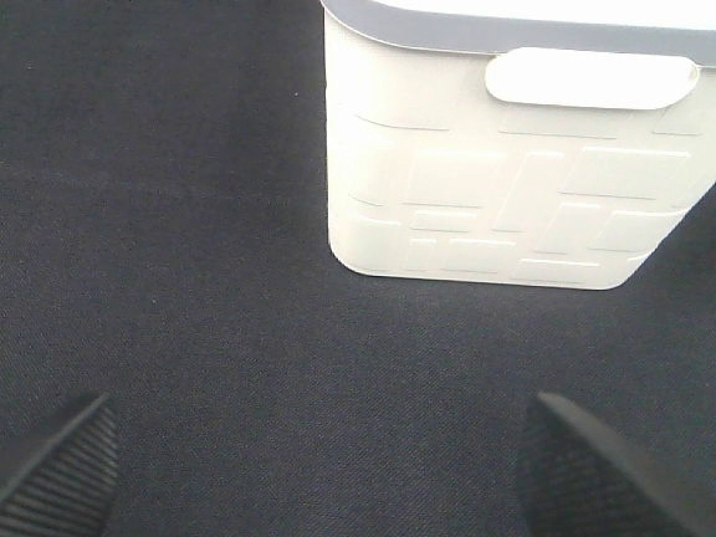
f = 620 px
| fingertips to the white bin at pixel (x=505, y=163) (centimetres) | 24 |
